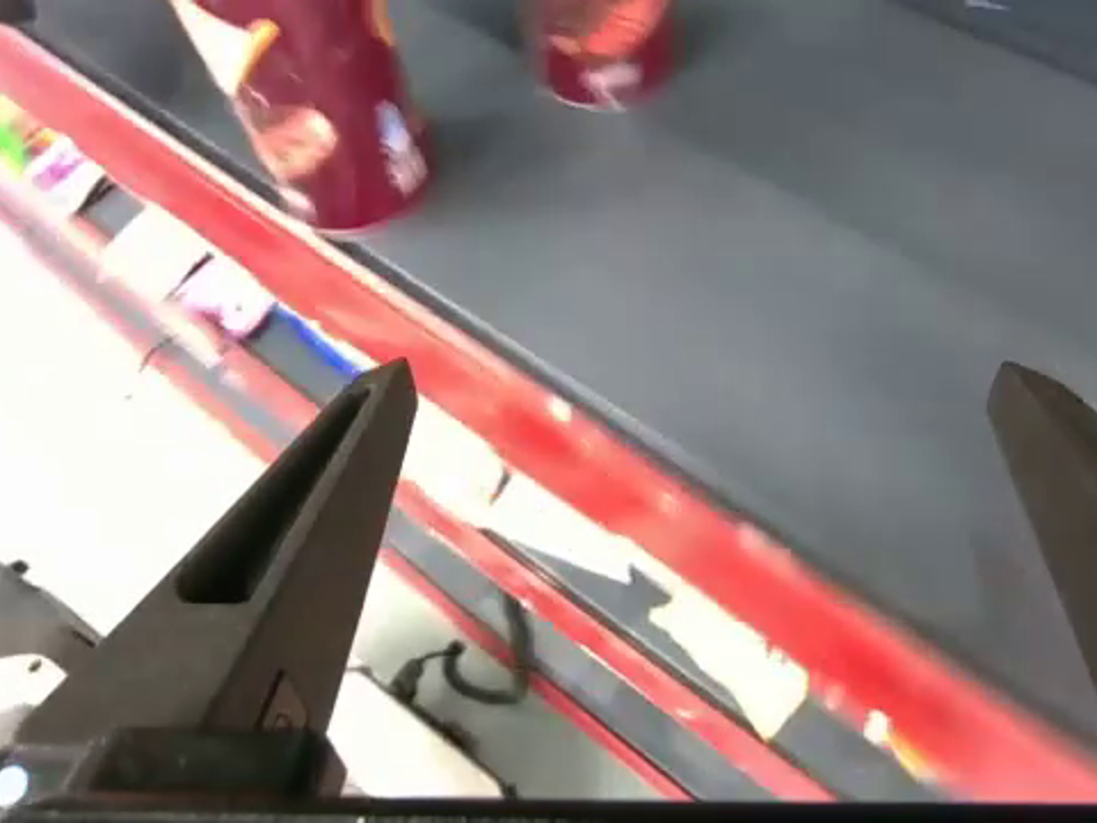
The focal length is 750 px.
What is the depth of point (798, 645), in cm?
26.4
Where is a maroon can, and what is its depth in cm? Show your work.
Position in the image: (302, 58)
Opposite edges: (241, 122), (401, 75)
Size in the image = √((401 - 241)² + (122 - 75)²) = 167 px
Actual size ≈ 5.8 cm
Depth = focal length · actual size / size in the image = 750 · 5.8 / 167 = 26.0 cm
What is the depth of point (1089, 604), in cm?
10.0
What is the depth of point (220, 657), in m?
0.07
